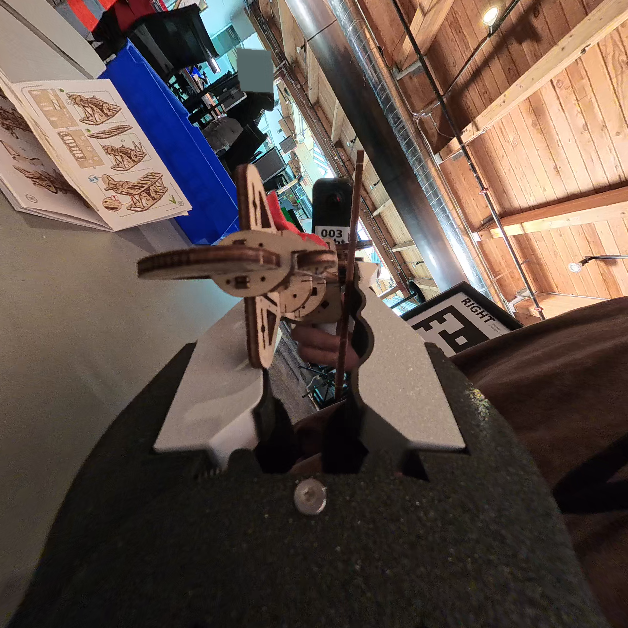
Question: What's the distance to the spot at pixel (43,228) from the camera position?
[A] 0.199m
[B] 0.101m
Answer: A

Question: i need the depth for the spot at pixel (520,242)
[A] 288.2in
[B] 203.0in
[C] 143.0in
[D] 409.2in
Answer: C

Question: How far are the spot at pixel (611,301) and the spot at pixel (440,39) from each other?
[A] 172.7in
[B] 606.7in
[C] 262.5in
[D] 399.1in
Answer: A

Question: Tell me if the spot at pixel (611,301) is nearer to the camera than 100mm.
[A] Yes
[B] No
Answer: B

